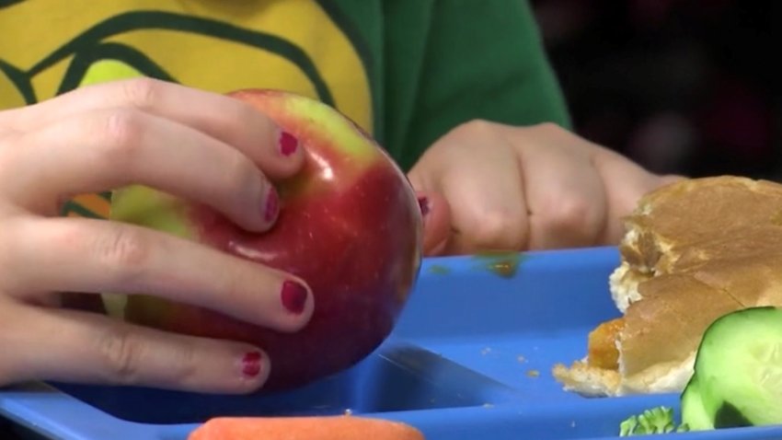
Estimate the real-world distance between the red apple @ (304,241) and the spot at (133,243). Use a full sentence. The Euclidean distance from the red apple @ (304,241) to the spot at (133,243) measures 1.6 inches.
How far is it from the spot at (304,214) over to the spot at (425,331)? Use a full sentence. Going straight from the spot at (304,214) to the spot at (425,331) covers 5.0 inches.
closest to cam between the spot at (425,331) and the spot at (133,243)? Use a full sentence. Of the spot at (425,331) and the spot at (133,243), the camera is closer to the spot at (133,243).
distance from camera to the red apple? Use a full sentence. The distance from the camera to the red apple comes out to 19.1 inches.
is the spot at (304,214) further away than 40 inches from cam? No
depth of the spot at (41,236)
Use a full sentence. The distance between the lens and the spot at (41,236) is 18.8 inches.
